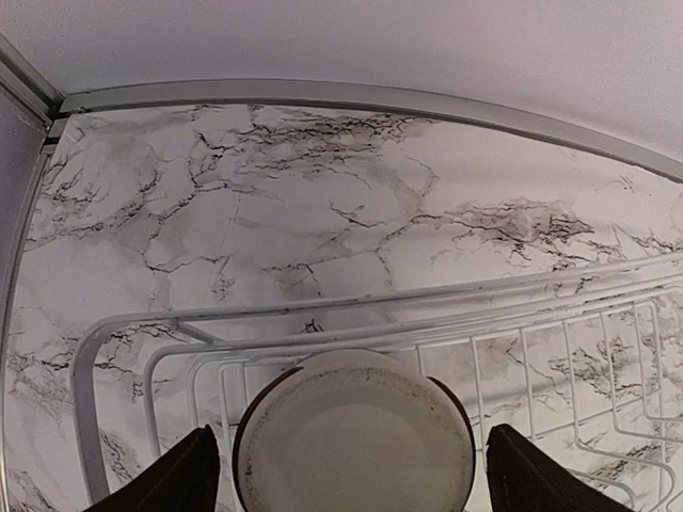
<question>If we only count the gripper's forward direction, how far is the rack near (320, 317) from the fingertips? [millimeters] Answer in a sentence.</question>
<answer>The approach depth from the fingertips to the rack near (320, 317) is about 109 millimeters.</answer>
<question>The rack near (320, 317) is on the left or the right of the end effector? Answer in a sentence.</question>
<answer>To grasp the rack near (320, 317), the jaws have to slide left.</answer>
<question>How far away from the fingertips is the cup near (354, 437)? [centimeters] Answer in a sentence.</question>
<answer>The separation between the fingertips and the cup near (354, 437) measures 1 centimeter.</answer>
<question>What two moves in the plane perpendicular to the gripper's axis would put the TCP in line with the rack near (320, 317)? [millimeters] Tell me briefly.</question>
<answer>The gripper should go 17 millimeters left and 24 millimeters down.</answer>
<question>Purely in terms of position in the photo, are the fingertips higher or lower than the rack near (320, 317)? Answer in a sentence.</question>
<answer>In the photo, the fingertips appear lower than the rack near (320, 317).</answer>
